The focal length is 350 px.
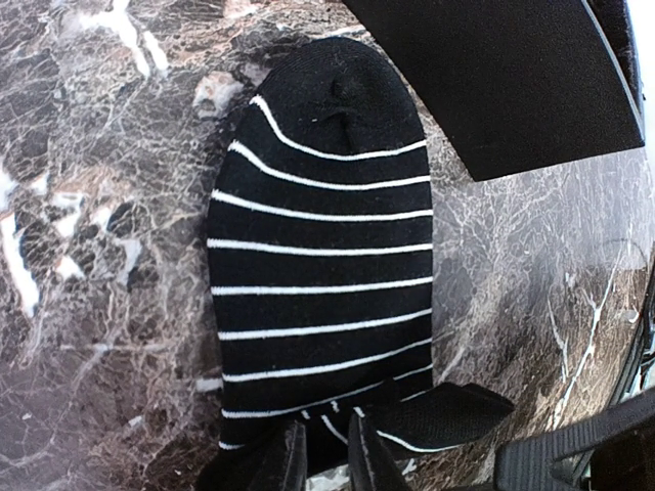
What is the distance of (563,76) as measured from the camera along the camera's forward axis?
0.081 metres

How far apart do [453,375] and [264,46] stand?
5.55 inches

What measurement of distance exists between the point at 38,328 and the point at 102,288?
0.021 meters

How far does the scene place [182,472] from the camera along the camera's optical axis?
8.1 centimetres

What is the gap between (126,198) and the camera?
8.0cm

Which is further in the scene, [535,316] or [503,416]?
[535,316]

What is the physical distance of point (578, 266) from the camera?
194mm

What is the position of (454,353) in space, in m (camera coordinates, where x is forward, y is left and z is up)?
(0.130, -0.055, -0.043)

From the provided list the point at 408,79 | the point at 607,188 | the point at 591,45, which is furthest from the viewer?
the point at 607,188

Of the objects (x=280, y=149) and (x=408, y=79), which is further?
(x=408, y=79)

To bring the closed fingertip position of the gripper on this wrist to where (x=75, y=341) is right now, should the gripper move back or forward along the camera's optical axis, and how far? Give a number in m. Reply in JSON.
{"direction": "back", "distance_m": 0.018}

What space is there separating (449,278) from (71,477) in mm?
145

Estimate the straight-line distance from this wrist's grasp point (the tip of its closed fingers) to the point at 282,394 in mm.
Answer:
16

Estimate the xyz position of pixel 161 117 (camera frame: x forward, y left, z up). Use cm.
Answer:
(8.5, 4.3, 3.5)

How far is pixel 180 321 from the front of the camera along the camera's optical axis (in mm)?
86

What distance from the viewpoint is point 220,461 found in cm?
8.5

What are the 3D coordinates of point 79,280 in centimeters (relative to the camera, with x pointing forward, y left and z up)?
(7.4, 6.0, -0.8)

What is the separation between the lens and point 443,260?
129mm

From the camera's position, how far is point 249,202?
92mm

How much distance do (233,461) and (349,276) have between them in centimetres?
6.5

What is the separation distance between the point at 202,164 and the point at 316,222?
0.119ft

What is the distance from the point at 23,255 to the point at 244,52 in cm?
8.6

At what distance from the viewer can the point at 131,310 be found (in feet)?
0.261

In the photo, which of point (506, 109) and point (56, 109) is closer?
point (56, 109)

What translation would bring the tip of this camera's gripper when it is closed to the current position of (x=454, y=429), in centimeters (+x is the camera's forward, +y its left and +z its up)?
(0.0, -3.9, -0.3)

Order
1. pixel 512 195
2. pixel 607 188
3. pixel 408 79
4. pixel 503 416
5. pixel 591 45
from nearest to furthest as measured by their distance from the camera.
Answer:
1. pixel 591 45
2. pixel 503 416
3. pixel 408 79
4. pixel 512 195
5. pixel 607 188

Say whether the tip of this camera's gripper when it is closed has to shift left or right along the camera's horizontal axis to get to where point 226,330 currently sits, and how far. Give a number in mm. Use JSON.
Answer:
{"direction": "left", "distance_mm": 27}
